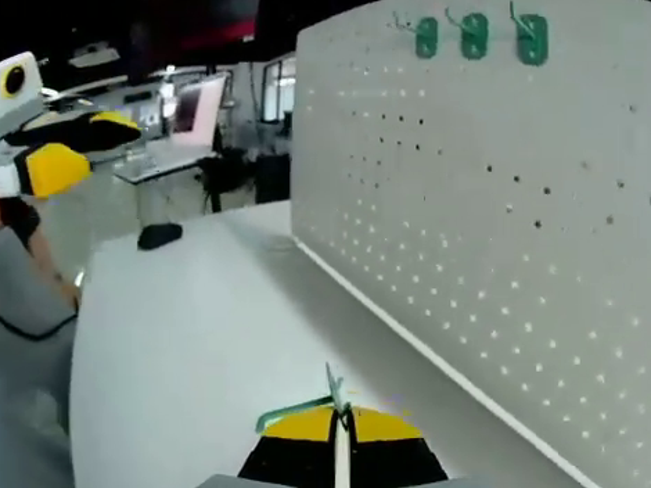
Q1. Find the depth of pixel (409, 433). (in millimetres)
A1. 75 millimetres.

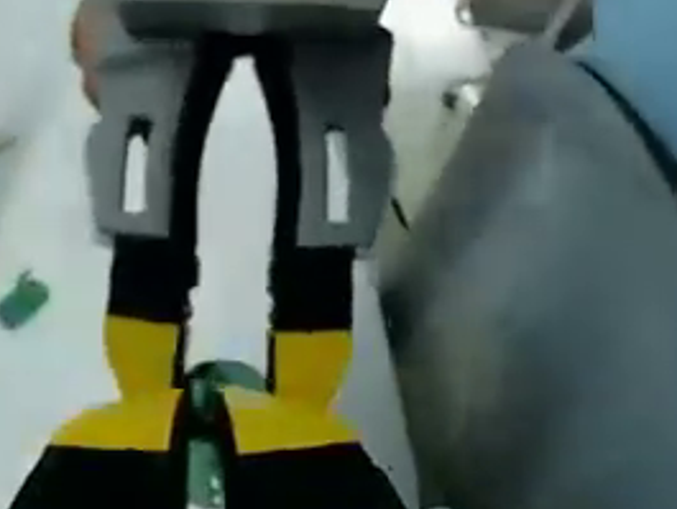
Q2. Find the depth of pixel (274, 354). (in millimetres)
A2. 141 millimetres.

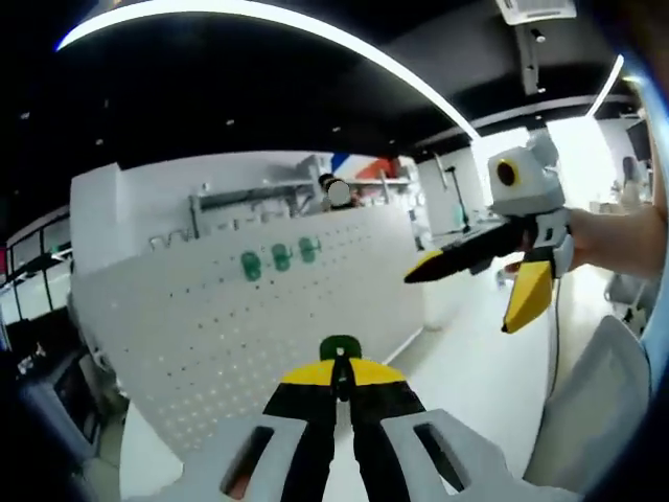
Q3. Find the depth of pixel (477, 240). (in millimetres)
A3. 187 millimetres.

